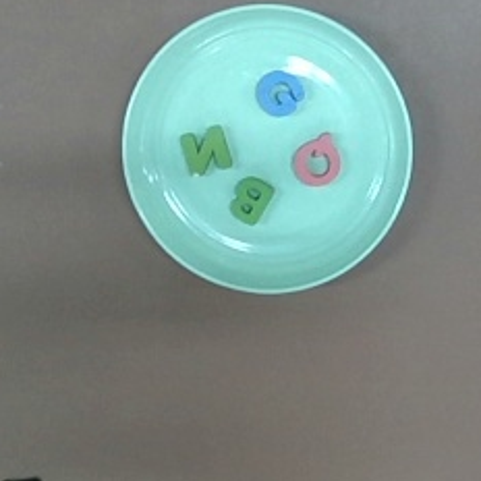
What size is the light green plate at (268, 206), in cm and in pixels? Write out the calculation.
Actual size ≈ 20.0 cm
Opposite edges: (267, 5), (267, 293)
Size in pixels = 293 - 5 = 288 px
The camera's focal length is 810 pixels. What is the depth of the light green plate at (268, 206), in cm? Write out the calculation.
Distance = focal length · actual size / size in pixels = 810 · 20.0 / 288 = 56.2 cm
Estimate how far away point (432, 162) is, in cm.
57.3
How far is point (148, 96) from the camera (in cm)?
55.0
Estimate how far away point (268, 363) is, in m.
0.599
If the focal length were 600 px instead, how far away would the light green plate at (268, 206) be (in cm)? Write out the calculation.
Distance = focal length · actual size / size in pixels = 600 · 20.0 / 288 = 41.7 cm
